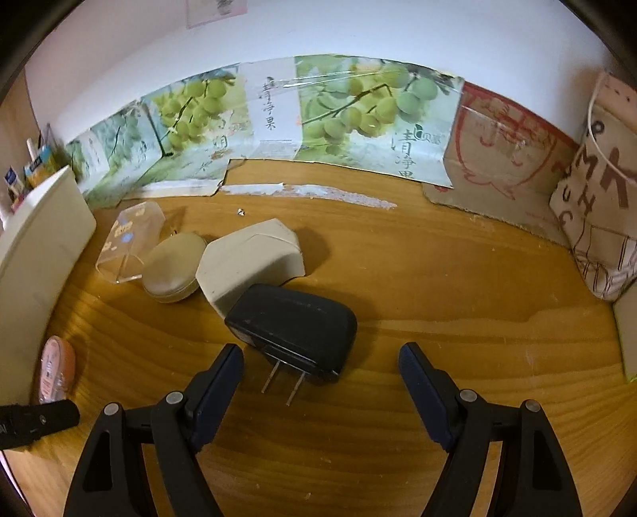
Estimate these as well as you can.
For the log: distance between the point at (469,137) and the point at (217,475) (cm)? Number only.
33.6
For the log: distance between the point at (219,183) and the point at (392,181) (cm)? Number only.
16.1
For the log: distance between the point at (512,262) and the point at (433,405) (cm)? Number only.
15.0
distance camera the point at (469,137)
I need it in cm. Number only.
19.0
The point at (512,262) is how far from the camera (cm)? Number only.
15.3
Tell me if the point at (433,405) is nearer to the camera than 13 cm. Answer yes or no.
Yes.
